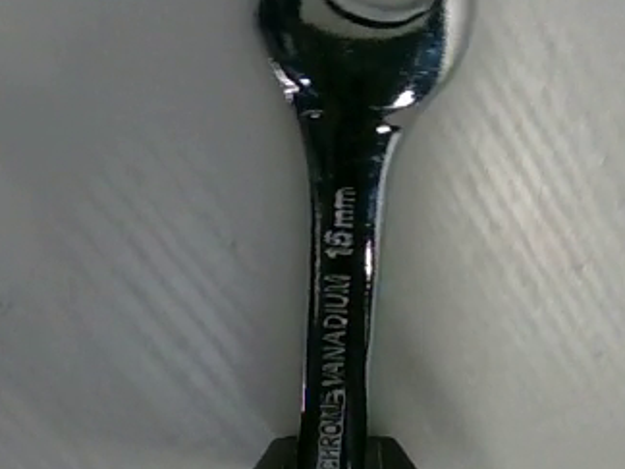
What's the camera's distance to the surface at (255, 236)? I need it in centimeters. 12 cm
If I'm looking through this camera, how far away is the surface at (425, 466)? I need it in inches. 6 in
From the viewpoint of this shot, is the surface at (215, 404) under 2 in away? no
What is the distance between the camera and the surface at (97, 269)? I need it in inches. 5 in
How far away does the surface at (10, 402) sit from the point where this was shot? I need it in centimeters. 14 cm
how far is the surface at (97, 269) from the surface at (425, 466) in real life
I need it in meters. 0.07 m
